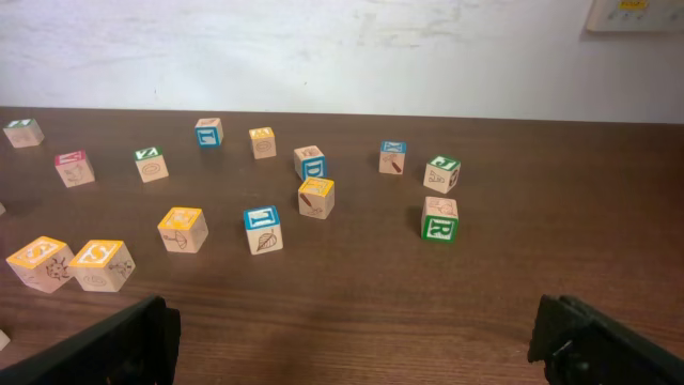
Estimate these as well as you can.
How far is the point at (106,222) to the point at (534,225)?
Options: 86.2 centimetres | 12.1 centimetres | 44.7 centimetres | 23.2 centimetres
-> 44.7 centimetres
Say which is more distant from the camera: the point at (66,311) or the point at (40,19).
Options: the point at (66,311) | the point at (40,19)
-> the point at (40,19)
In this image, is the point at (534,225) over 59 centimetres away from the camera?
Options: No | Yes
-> No
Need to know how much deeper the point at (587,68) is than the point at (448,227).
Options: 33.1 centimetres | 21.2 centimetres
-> 21.2 centimetres
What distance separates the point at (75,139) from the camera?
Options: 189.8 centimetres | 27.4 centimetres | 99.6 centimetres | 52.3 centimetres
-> 52.3 centimetres
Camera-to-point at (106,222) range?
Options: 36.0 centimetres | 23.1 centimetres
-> 36.0 centimetres
